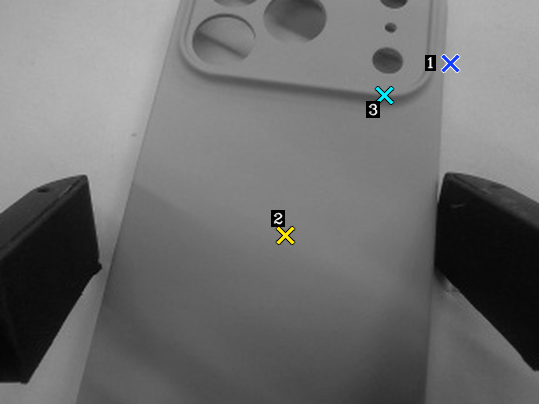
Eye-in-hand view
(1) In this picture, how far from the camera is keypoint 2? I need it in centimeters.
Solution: Close to 9.2 centimeters.
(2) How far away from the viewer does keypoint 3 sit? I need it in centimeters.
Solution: The camera is 9.9 centimeters from keypoint 3.
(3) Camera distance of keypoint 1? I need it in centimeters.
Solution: That's 11.6 centimeters.
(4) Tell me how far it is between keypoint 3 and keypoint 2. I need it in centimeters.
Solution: Around 4.4 centimeters, point to point.
